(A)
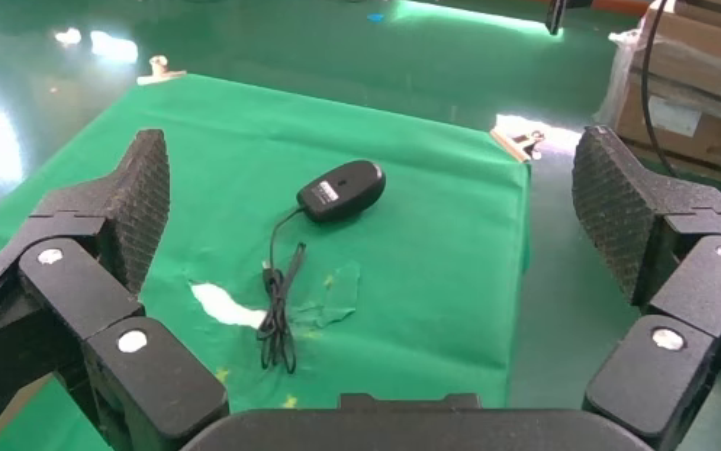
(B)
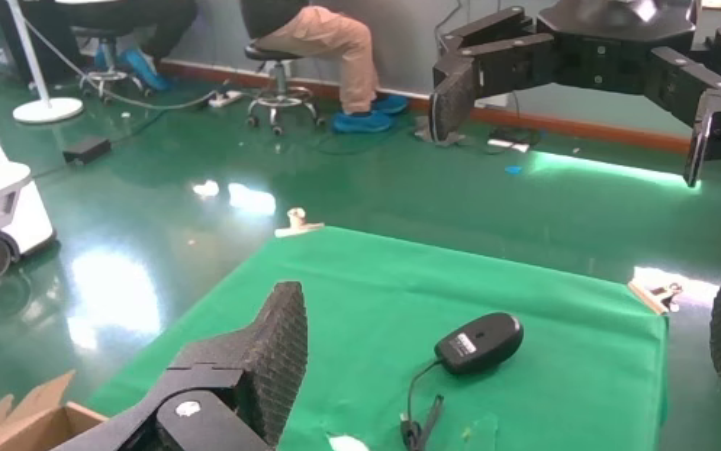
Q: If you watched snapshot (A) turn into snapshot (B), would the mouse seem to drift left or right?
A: right
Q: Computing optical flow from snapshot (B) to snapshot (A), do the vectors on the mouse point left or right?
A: left
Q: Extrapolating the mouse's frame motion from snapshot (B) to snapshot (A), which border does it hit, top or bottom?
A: top
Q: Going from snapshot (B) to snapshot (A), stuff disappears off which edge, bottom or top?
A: top
